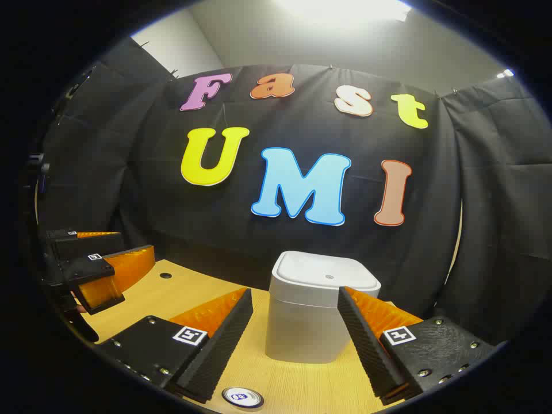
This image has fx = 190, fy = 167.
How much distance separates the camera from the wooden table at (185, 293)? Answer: About 54.8 centimeters.
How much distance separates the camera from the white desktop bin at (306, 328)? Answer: About 26.5 centimeters.
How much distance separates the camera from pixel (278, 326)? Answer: About 27.9 centimeters.
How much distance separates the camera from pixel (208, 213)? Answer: About 73.5 centimeters.
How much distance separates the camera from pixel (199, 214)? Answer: About 74.0 centimeters.
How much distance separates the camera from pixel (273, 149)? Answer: About 69.0 centimeters.
